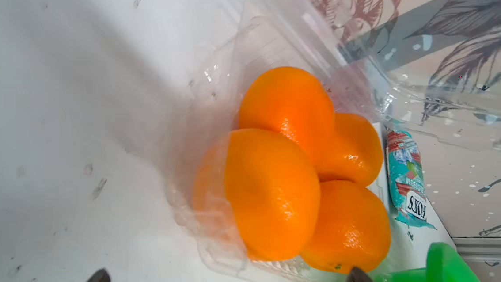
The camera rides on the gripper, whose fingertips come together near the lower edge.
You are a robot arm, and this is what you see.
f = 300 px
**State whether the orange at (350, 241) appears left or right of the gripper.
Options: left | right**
right

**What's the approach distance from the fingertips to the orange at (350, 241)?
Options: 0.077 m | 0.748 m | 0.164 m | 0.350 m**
0.077 m

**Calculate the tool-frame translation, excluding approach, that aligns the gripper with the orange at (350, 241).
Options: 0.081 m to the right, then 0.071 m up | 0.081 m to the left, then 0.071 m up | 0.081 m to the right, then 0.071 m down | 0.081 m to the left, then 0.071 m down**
0.081 m to the right, then 0.071 m down

